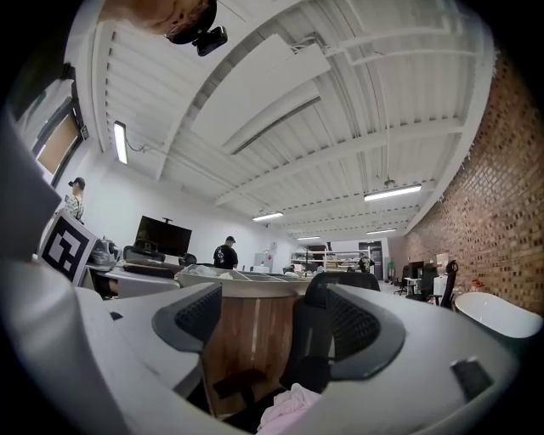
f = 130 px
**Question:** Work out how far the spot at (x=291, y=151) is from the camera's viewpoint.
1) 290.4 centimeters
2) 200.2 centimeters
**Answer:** 2

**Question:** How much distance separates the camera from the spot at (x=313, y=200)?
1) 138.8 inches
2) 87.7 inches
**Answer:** 1

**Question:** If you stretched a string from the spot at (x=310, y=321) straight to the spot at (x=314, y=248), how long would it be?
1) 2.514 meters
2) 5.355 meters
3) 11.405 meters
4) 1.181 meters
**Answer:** 2

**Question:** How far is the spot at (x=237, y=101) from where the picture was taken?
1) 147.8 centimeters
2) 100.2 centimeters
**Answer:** 2

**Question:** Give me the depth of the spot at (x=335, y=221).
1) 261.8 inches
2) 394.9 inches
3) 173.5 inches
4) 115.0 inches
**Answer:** 3

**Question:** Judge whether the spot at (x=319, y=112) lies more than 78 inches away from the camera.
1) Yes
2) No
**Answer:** 2

